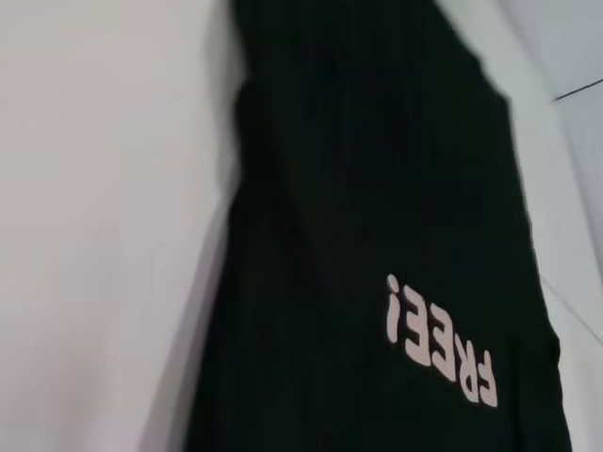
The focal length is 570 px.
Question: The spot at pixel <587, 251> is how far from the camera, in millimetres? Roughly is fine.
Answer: 995 mm

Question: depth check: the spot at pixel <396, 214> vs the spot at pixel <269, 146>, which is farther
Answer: the spot at pixel <396, 214>

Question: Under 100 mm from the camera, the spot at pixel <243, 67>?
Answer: no

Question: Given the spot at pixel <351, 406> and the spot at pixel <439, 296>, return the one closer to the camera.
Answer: the spot at pixel <351, 406>

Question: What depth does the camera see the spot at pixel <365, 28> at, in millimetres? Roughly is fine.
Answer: 491 mm

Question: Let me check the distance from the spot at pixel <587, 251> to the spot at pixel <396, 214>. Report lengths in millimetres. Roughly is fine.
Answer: 709 mm

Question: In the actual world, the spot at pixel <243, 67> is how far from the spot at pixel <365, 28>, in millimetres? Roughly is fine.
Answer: 195 mm

